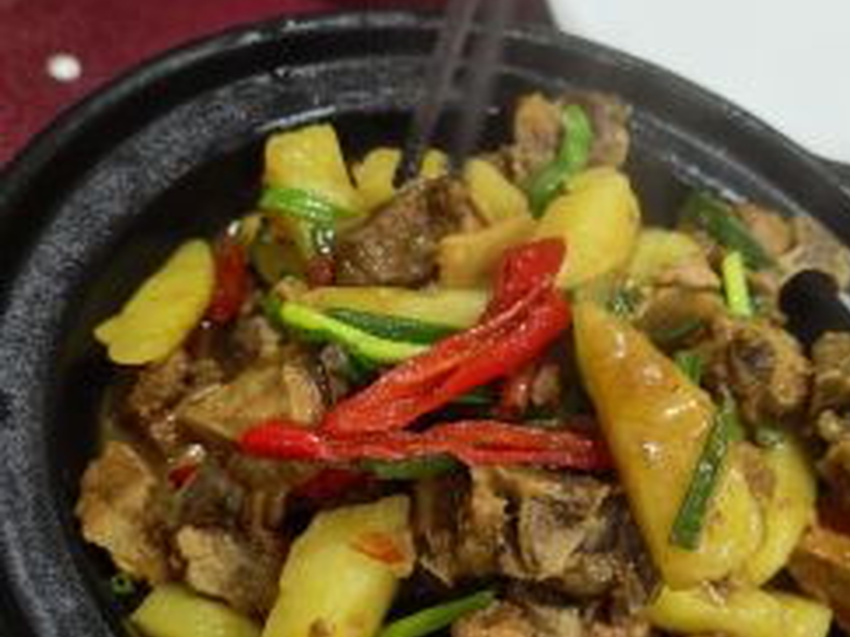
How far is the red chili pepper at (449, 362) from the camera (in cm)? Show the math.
Endpoints: (343, 436), (563, 242)
Physical span ≈ 7.4 cm
Span in the image = √((563 - 343)² + (436 - 242)²) = 293 px
Focal length ≈ 1090 px
Depth = focal length × physical span / span in the image = 1090 × 7.4 / 293 = 27.5 cm
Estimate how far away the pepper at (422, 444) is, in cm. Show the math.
Endpoints: (241, 438), (604, 449)
Physical span ≈ 8.6 cm
Span in the image = √((604 - 241)² + (449 - 438)²) = 363 px
Depth = focal length × physical span / span in the image = 1090 × 8.6 / 363 = 25.8 cm
